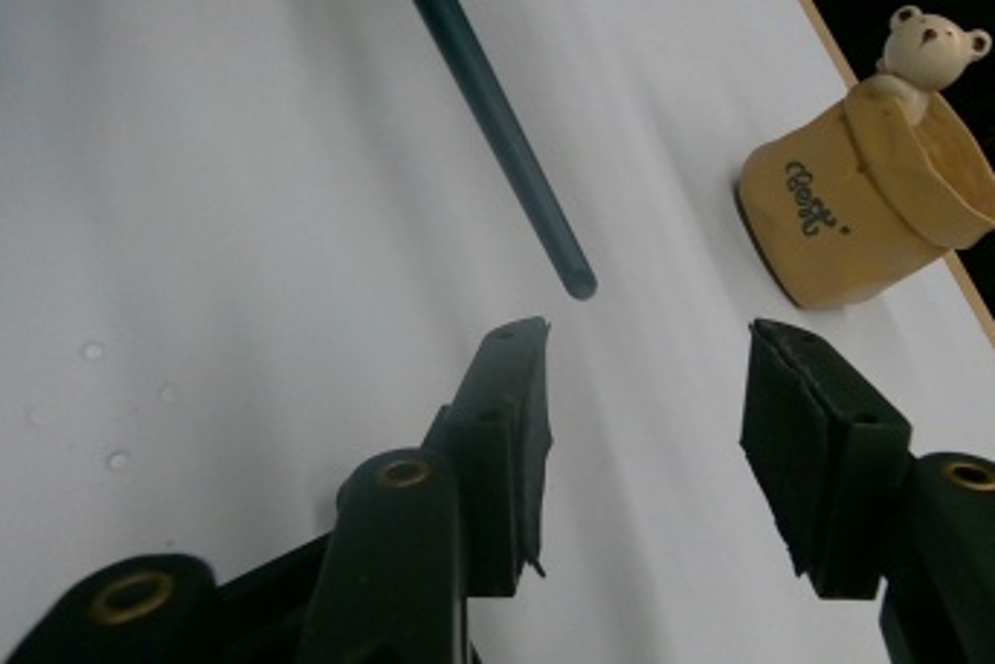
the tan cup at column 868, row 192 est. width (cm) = 10
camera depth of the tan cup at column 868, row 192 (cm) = 23
